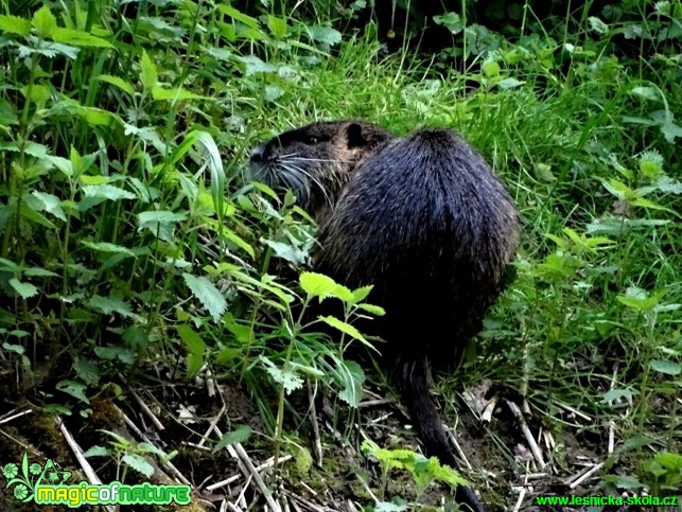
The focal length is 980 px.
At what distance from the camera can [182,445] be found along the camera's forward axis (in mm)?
2406

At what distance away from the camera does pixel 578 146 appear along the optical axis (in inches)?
145

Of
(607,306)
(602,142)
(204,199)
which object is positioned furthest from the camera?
(602,142)

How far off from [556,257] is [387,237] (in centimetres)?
54

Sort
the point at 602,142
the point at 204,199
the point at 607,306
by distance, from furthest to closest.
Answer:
1. the point at 602,142
2. the point at 607,306
3. the point at 204,199

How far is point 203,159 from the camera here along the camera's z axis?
118 inches

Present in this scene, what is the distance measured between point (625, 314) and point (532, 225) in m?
0.52

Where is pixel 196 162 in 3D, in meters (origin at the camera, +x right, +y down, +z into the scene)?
(-0.45, -0.29, 3.04)

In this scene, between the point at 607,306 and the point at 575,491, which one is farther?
the point at 607,306

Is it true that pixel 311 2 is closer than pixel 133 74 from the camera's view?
No

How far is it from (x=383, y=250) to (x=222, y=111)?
106 centimetres

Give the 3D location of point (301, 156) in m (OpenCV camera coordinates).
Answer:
(-0.14, -0.35, 3.45)

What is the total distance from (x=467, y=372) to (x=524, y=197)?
3.07 ft

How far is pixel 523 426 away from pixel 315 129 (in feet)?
4.26

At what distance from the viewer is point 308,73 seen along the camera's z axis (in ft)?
13.2

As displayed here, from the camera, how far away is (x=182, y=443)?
7.91 feet

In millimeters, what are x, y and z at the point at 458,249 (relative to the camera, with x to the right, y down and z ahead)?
(342, -19, 2840)

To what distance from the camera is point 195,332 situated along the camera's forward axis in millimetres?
2459

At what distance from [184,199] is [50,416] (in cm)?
84

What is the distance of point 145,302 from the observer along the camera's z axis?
2439 millimetres

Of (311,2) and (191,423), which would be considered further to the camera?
(311,2)

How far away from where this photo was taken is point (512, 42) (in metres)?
4.92

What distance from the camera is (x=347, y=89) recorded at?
4105mm
